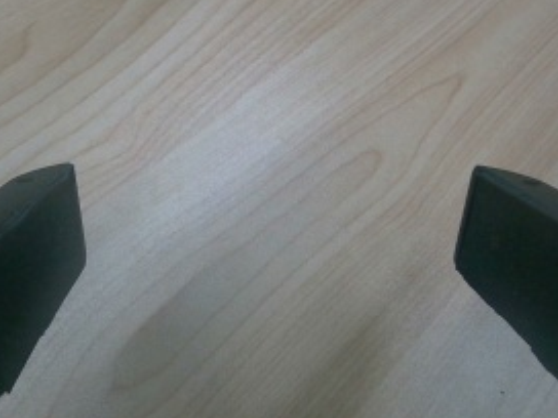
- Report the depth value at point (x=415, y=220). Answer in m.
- 0.138 m.
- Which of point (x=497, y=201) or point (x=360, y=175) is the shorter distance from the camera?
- Point (x=497, y=201).
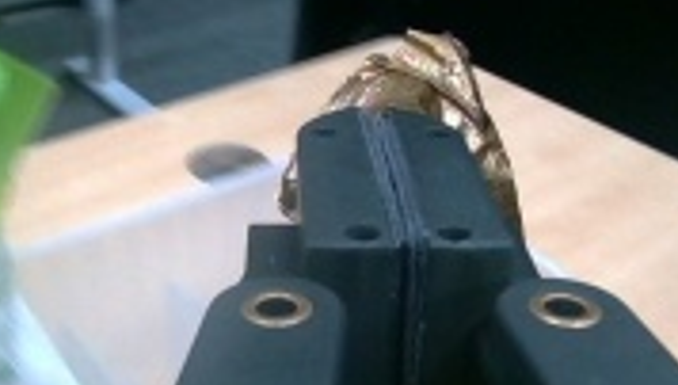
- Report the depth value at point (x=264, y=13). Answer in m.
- 2.536 m.
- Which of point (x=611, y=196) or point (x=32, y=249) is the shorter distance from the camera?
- Point (x=32, y=249).
